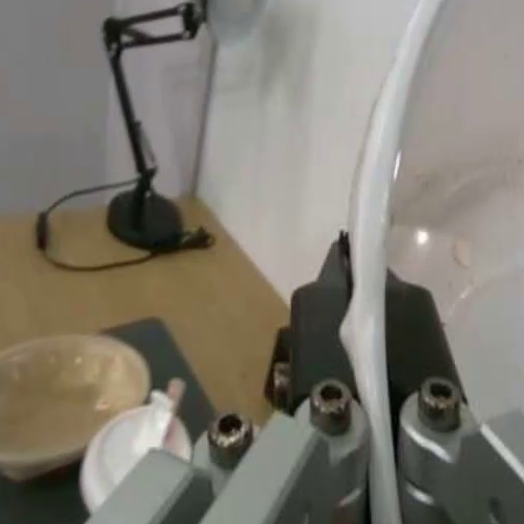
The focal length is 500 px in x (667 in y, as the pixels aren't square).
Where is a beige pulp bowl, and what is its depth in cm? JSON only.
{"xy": [23, 414], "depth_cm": 58.1}
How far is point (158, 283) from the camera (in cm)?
88.0
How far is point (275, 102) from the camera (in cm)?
92.9
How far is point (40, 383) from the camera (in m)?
0.608
